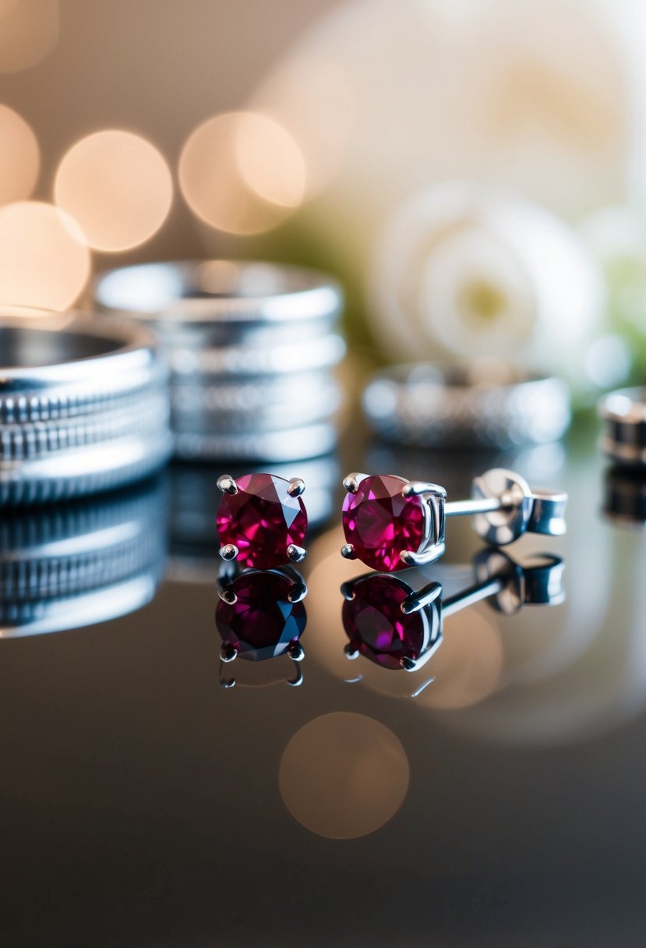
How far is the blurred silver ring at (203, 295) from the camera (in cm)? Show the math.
Edges: (94, 291), (341, 291)
Physical size ≈ 2.2 cm
Apparent size = 341 - 94 = 247 px
Focal length ≈ 2000 px
Depth = focal length × physical size / apparent size = 2000 × 2.2 / 247 = 17.8 cm
